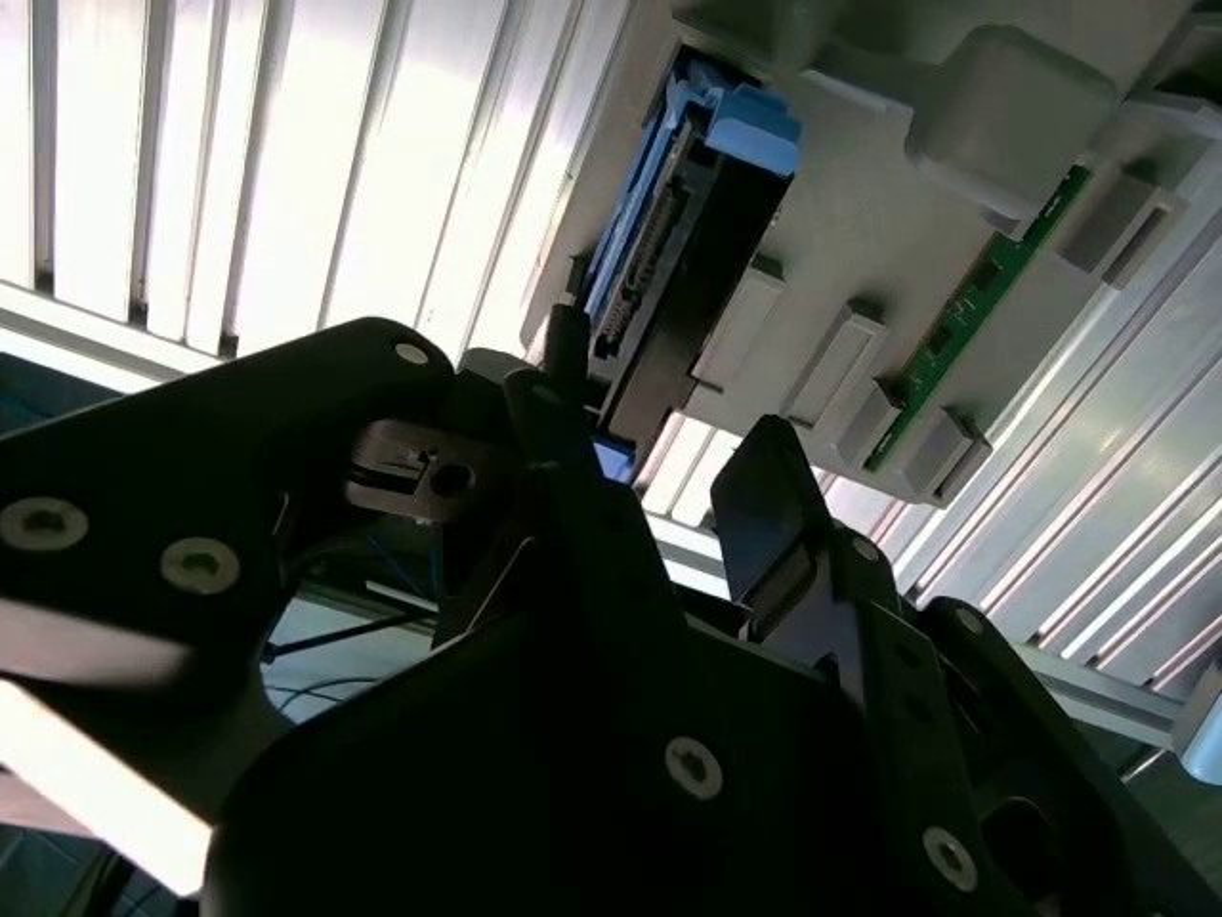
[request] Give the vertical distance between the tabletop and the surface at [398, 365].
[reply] around 20.8 cm
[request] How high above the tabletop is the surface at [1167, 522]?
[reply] around 0.0 cm
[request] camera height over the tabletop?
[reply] around 30.1 cm
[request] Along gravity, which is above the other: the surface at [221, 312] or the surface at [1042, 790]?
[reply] the surface at [1042, 790]
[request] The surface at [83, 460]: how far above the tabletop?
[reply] around 24.5 cm
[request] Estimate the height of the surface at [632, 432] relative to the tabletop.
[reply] around 15.3 cm
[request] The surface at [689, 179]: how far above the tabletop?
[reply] around 15.2 cm
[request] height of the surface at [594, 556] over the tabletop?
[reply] around 23.7 cm
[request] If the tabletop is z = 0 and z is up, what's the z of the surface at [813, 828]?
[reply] around 25.9 cm
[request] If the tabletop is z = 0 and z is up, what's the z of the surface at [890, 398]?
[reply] around 2.0 cm
